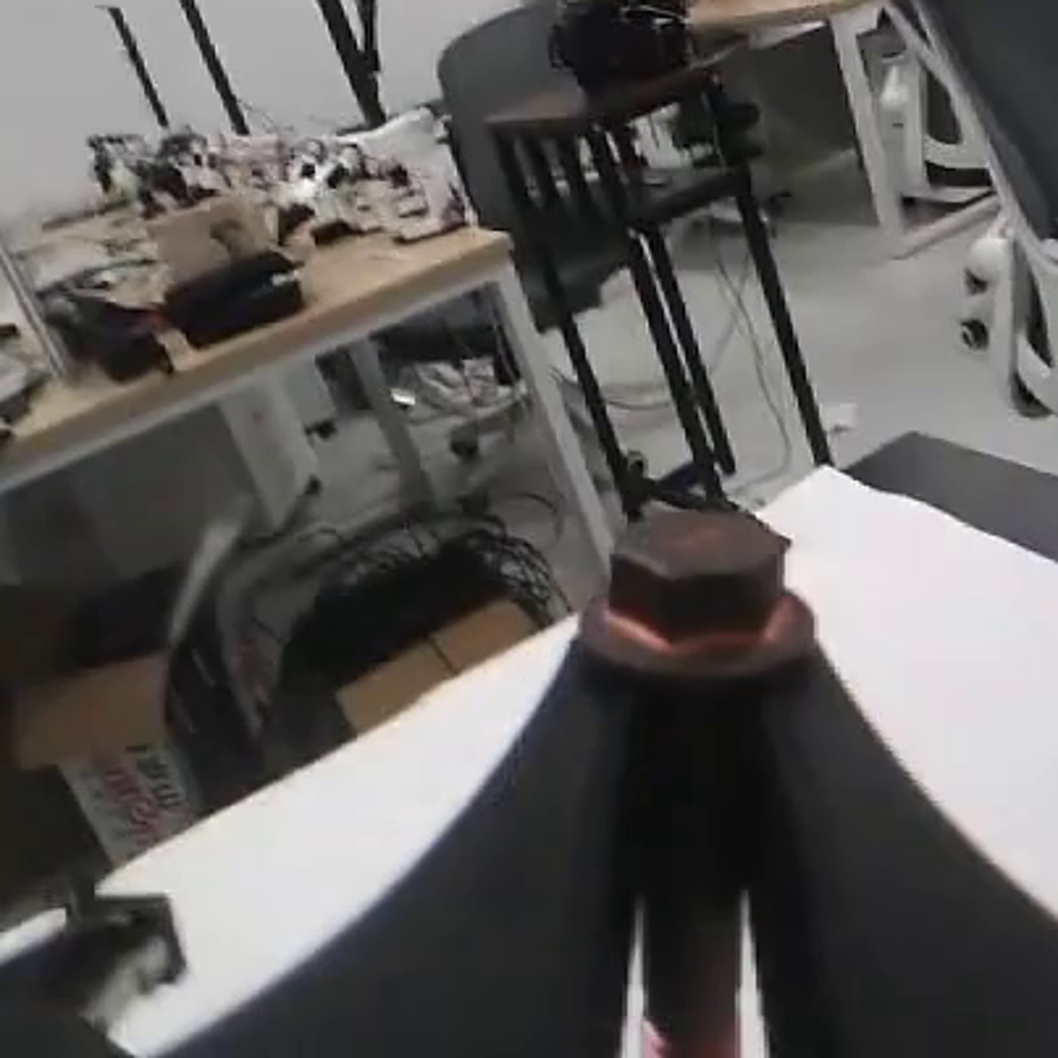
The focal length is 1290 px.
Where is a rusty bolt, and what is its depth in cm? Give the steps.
Location: (697, 573)
Endpoints: (613, 577), (783, 577)
Apparent size = 783 - 613 = 170 px
True size ≈ 1.4 cm
Distance = focal length × true size / apparent size = 1290 × 1.4 / 170 = 10.6 cm
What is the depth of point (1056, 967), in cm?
6.8
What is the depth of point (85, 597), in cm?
219.6
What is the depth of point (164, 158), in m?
3.241
